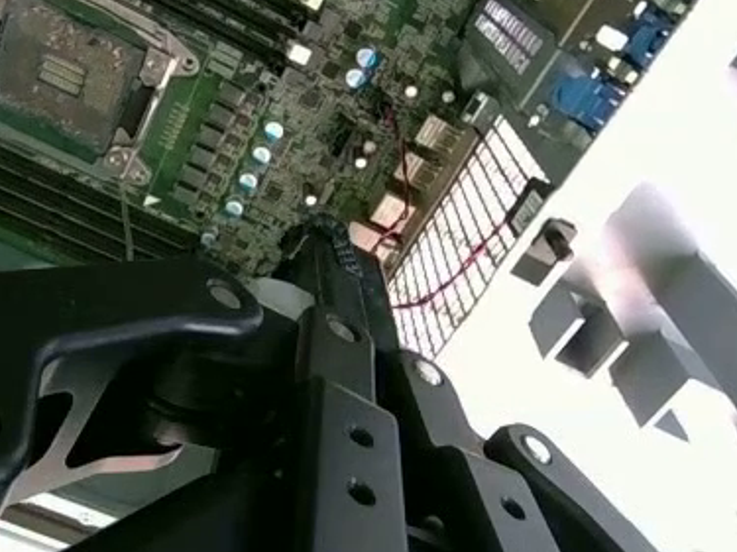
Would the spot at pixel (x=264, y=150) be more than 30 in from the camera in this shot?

Nope

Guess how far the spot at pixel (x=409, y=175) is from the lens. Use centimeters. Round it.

About 34 cm

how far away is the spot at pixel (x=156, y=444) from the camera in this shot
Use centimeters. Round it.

About 11 cm

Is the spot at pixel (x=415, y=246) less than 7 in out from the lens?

Nope

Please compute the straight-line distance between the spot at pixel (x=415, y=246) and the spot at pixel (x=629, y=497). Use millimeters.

About 260 mm

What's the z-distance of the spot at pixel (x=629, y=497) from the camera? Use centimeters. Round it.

About 49 cm

